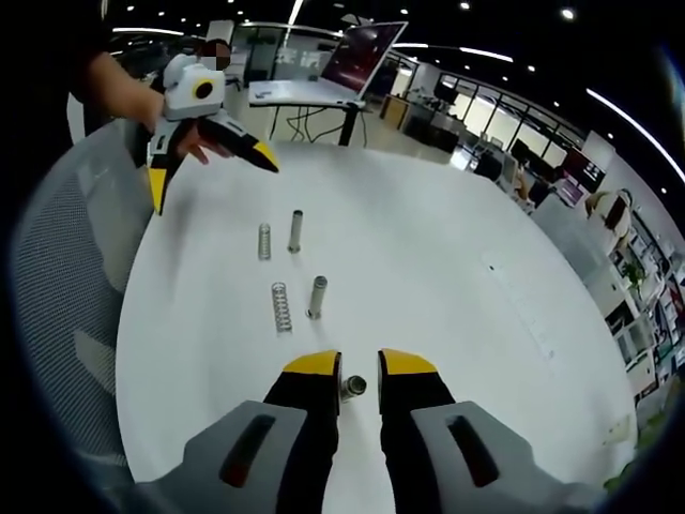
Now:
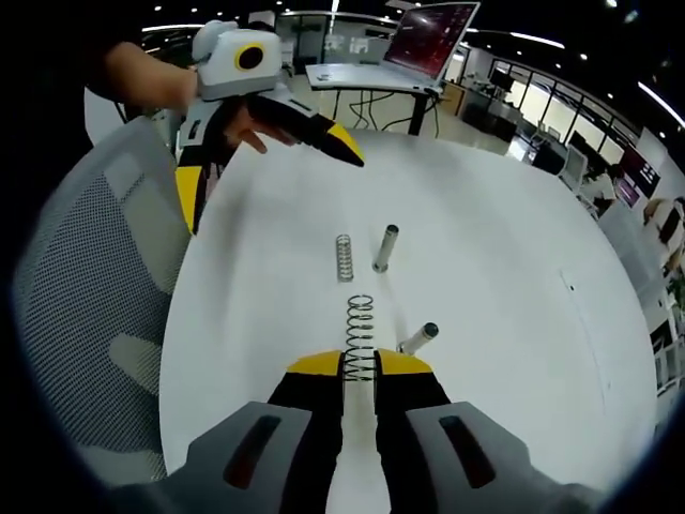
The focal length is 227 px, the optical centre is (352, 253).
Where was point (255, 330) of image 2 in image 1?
[194, 297]
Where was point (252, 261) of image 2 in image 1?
[194, 247]
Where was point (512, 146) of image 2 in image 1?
[454, 156]
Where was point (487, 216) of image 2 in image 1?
[401, 211]
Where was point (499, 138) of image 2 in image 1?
[440, 149]
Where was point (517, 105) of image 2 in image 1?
[461, 117]
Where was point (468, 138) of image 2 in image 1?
[409, 150]
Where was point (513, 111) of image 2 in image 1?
[456, 123]
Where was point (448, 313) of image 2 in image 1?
[355, 283]
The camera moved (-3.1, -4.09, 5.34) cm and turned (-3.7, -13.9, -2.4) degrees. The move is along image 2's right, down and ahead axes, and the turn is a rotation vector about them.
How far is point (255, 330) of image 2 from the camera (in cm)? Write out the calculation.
Same point in image 1: (194, 297)
Lens distortion: too large to triangulate
Depth by eye ≈ 18.0 cm
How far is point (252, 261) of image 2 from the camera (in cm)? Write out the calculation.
Same point in image 1: (194, 247)
Lens distortion: too large to triangulate
Depth by eye ≈ 22.6 cm
